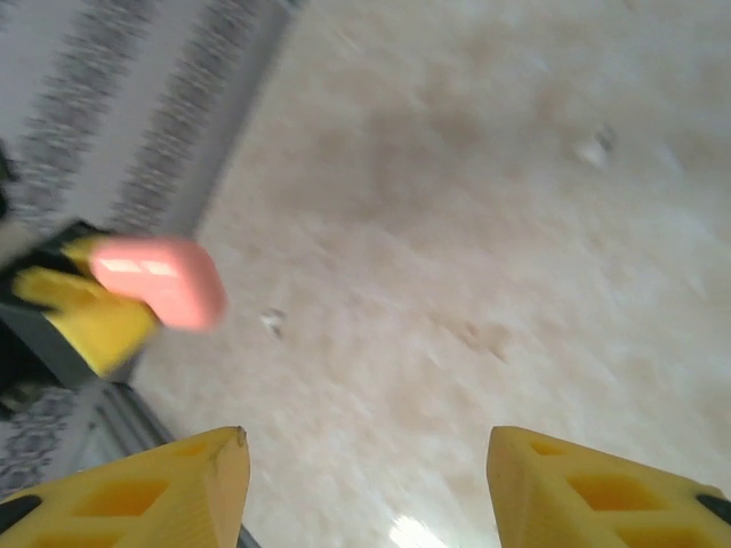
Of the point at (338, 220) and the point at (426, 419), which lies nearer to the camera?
the point at (426, 419)
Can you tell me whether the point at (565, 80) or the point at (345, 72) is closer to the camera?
the point at (565, 80)
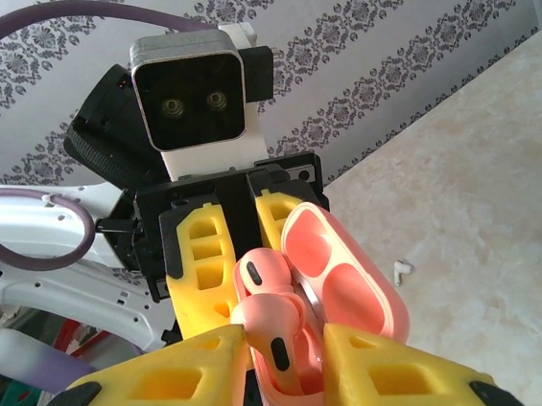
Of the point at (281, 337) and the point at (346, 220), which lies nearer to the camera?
the point at (281, 337)
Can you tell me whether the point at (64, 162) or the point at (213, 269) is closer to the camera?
the point at (213, 269)
